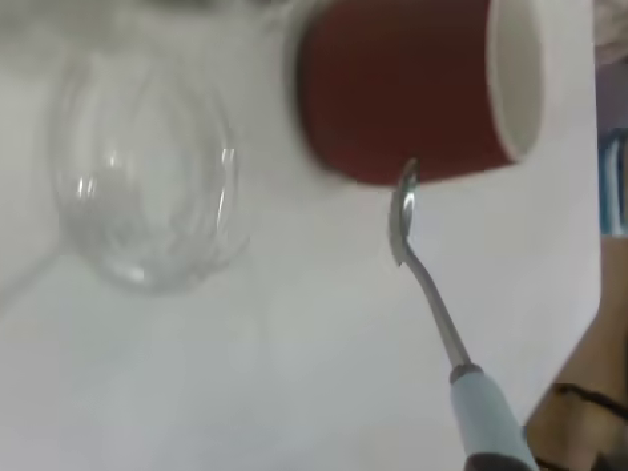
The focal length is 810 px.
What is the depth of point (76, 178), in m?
0.260
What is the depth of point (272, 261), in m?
0.352
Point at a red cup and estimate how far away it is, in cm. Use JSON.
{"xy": [431, 80], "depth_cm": 32.0}
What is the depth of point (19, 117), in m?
0.242
